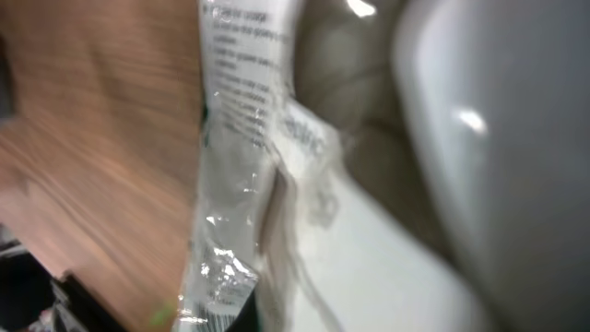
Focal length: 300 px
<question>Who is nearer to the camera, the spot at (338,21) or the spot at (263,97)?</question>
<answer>the spot at (338,21)</answer>
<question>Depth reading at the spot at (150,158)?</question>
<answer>approximately 188 millimeters</answer>
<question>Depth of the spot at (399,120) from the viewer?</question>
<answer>approximately 91 millimeters</answer>
